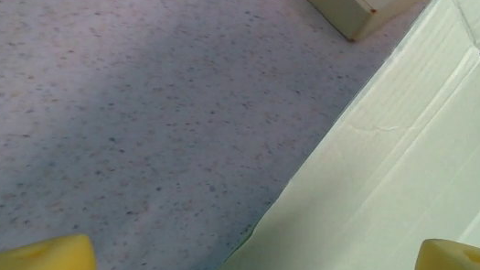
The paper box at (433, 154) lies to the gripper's right.
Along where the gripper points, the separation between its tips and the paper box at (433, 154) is 59 millimeters.
